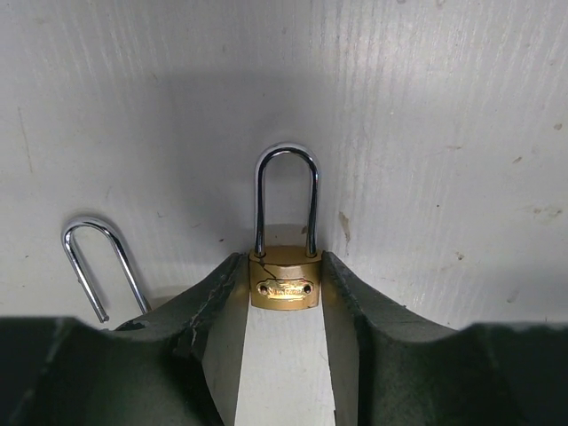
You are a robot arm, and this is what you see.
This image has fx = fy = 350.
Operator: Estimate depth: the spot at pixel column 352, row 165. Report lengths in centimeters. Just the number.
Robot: 13.0
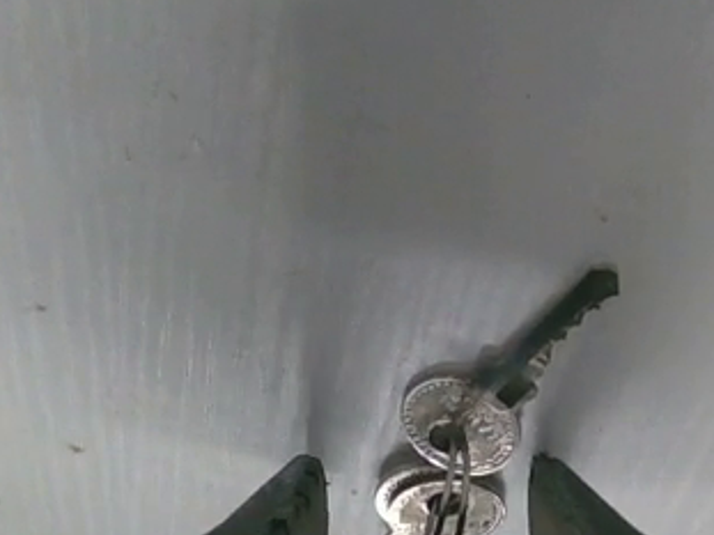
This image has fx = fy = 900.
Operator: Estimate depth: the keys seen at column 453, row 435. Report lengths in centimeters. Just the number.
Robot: 14.3
